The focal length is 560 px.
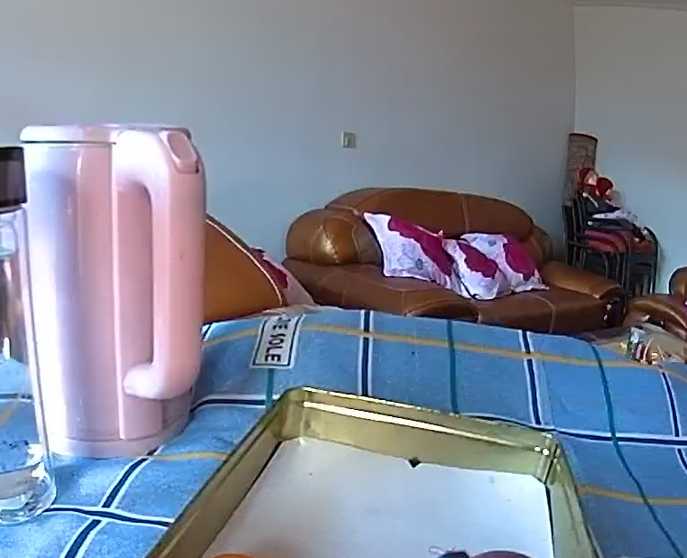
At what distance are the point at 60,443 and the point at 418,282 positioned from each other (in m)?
2.198

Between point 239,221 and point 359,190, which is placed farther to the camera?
point 359,190

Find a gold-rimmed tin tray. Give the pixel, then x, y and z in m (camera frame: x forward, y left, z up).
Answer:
(396,407), at (0.368, -0.038, -0.085)

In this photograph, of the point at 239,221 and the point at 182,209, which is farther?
the point at 239,221

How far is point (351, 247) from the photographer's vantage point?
2.646 meters

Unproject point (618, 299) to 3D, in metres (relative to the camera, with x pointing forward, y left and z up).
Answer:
(3.471, -1.907, -0.035)

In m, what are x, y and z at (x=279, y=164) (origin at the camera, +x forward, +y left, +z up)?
(2.805, 0.307, 0.592)

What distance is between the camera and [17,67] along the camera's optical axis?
6.324ft

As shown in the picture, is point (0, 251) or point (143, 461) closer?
point (0, 251)

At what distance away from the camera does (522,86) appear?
394.5 cm

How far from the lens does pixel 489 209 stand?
11.420 feet

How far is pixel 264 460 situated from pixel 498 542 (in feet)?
0.523

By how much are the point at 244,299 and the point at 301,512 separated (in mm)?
999

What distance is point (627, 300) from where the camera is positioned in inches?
141.84

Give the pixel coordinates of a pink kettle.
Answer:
(117, 290)

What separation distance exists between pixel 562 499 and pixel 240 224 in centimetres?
255.0

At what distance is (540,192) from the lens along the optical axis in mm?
4270

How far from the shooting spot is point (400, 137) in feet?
10.735

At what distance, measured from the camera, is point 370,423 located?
37.2 cm
